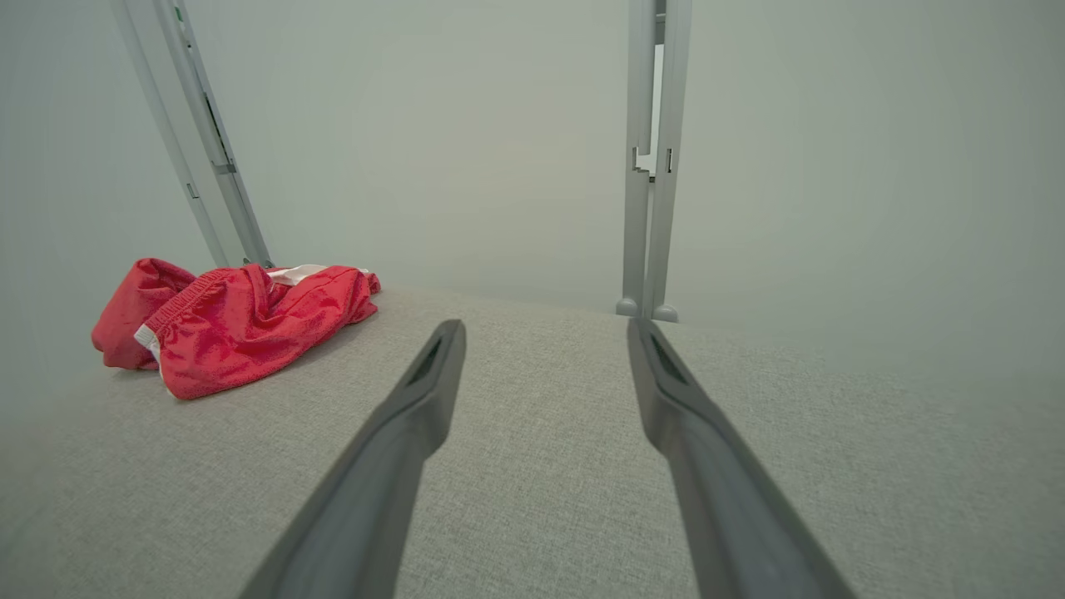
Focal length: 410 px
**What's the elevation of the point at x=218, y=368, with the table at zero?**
approx. 16mm

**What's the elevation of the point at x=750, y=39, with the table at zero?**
approx. 278mm

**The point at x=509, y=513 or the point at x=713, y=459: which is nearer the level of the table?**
the point at x=509, y=513

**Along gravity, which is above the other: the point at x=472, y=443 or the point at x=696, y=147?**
the point at x=696, y=147

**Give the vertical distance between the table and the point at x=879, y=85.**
approx. 219mm

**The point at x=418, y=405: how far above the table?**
approx. 154mm

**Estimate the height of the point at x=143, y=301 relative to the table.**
approx. 66mm

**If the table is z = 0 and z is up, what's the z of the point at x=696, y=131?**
approx. 168mm

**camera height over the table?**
approx. 206mm

